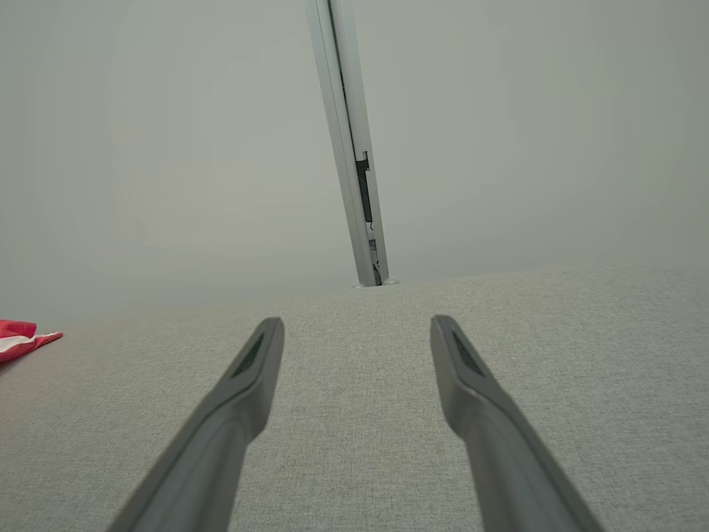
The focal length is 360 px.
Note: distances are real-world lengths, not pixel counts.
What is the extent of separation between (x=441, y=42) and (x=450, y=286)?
1.364ft

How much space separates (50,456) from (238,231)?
0.52 m

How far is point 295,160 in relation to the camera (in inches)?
26.59

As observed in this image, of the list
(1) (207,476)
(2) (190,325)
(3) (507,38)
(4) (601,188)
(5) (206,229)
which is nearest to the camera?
(1) (207,476)

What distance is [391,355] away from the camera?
31.9cm

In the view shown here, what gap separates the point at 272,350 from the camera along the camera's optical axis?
0.305 feet

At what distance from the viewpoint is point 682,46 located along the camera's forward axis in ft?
1.81

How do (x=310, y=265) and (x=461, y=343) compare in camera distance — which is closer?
(x=461, y=343)

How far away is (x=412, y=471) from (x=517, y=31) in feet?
2.12

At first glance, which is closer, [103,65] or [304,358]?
[304,358]

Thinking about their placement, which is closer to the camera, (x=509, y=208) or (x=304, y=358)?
(x=304, y=358)

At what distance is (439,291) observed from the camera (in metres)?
0.43

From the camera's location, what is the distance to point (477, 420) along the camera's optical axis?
0.246 feet

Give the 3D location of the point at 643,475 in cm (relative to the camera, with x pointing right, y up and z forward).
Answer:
(15.5, -11.2, 19.0)

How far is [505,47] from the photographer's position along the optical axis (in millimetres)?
578

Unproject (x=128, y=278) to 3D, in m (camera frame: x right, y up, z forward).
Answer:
(-0.510, -0.029, 0.805)

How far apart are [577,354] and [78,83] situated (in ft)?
2.86

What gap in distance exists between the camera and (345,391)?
285mm

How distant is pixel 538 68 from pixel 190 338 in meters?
0.66

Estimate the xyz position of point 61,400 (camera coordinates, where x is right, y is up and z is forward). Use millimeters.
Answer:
(-280, -129, 335)

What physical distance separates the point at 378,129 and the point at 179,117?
367mm

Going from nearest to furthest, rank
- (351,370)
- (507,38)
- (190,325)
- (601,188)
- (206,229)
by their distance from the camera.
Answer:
(351,370), (190,325), (507,38), (601,188), (206,229)

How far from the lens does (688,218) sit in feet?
2.15
